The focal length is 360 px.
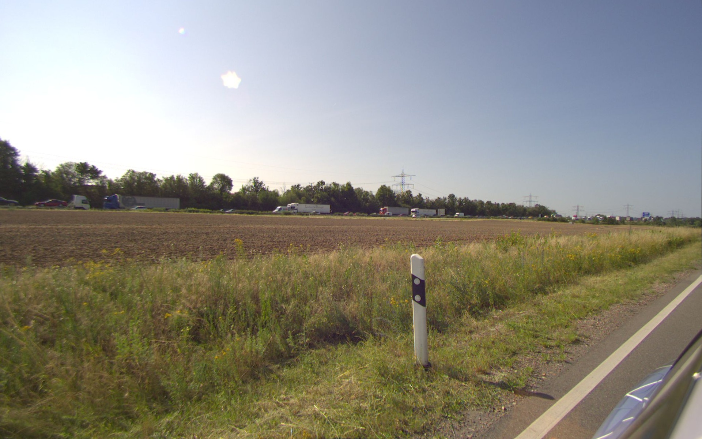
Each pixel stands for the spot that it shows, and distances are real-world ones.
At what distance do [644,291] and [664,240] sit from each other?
17143 mm

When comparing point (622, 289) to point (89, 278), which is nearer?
point (89, 278)

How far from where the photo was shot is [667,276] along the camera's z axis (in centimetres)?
948

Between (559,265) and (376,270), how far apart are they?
18.6 ft

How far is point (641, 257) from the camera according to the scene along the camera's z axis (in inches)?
557

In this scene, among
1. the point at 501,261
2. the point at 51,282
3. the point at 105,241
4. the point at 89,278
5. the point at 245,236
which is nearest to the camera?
the point at 51,282

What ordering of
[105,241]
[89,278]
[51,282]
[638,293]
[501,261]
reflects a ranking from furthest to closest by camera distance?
1. [105,241]
2. [501,261]
3. [638,293]
4. [89,278]
5. [51,282]

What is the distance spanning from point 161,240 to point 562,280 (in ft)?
40.4

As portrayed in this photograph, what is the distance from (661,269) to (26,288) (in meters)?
14.8

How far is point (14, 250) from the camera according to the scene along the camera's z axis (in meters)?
9.03

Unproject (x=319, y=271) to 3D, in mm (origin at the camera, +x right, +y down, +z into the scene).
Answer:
(-510, 1007, 6815)

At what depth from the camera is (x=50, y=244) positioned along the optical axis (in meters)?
10.3

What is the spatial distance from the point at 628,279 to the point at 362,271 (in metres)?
6.84

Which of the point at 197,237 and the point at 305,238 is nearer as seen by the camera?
the point at 197,237

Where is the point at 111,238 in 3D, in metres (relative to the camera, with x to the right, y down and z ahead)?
(-8.19, 0.77, 12.68)

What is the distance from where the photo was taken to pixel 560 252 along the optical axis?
35.1ft

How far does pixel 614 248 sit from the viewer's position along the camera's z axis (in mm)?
14639

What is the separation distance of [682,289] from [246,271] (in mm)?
9197

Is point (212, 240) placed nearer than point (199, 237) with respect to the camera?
Yes

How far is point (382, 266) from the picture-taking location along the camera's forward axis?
7524 millimetres

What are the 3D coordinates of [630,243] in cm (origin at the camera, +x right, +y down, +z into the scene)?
(1187, 112, 1517)

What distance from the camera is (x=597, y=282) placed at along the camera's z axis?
28.2ft

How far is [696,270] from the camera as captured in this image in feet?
36.8
